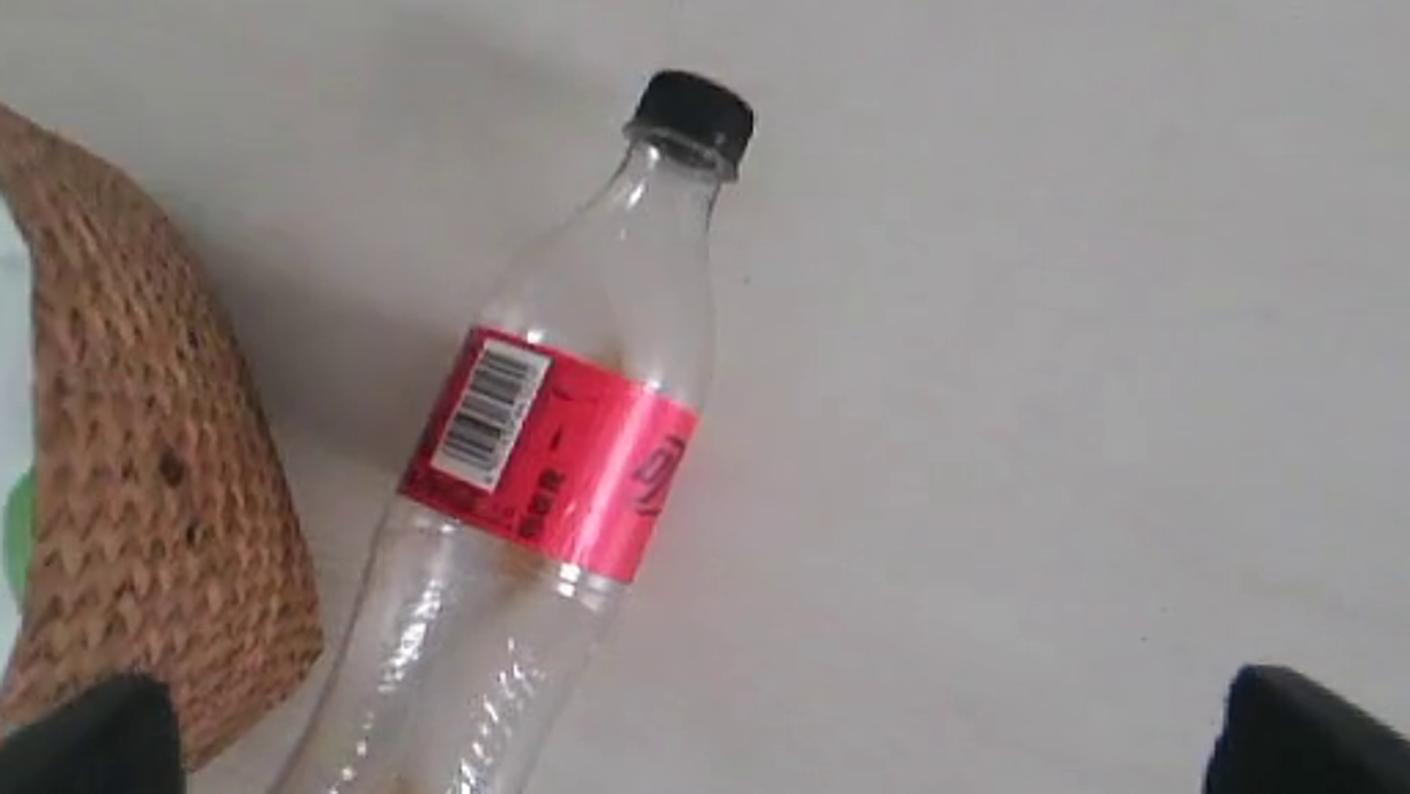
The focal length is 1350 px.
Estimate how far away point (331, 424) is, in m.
0.371
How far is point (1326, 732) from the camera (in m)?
0.104
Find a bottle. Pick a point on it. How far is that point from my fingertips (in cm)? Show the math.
Where the fingertips would meet: at (699, 765), depth ≈ 12.0 cm
Bottle: at (518, 528), depth ≈ 30.5 cm
Forward = object depth − fingertip depth = 30.5 − 12.0 = 18.5 cm
Right of the fingertips ≈ -4.2 cm
Down from the fingertips ≈ -0.4 cm
Straight-line distance = √(forward² + right² + down²) = √(18.5² + (-4.2)² + (-0.4)²) = 19.0 cm
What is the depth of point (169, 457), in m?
0.274
